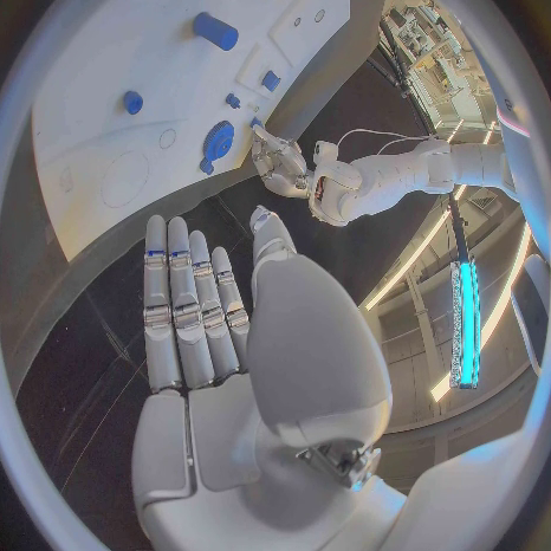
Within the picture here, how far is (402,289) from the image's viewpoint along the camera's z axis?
7.223 ft

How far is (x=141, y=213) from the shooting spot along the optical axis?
0.19 meters

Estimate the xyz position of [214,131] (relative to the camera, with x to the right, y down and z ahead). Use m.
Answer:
(-0.092, -0.176, 0.195)

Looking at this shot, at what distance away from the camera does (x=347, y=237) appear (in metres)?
1.05

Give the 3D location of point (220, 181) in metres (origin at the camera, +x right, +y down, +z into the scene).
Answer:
(-0.140, -0.193, 0.368)

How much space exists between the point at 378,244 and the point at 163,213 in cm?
128.9

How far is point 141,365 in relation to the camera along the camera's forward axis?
49.3cm

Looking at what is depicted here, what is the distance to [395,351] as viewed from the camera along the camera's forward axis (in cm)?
212.8

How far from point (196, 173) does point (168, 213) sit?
0.09 meters

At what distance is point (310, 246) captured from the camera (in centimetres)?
108.1

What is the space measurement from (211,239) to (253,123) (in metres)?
0.58

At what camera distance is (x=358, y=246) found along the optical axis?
107.3cm

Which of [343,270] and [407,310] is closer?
[343,270]

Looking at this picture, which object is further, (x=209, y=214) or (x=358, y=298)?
(x=358, y=298)

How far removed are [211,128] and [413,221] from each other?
147.4cm

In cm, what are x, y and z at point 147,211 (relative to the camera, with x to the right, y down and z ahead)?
(-20.5, -8.3, 19.8)

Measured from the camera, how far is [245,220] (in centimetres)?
87.1

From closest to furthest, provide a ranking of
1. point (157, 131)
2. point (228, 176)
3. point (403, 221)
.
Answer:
point (157, 131) → point (228, 176) → point (403, 221)

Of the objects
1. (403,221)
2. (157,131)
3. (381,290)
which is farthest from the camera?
(381,290)

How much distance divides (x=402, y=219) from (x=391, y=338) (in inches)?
75.01

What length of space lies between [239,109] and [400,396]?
3.16 m

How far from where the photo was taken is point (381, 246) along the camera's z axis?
42.02 inches

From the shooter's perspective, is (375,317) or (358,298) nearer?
(358,298)
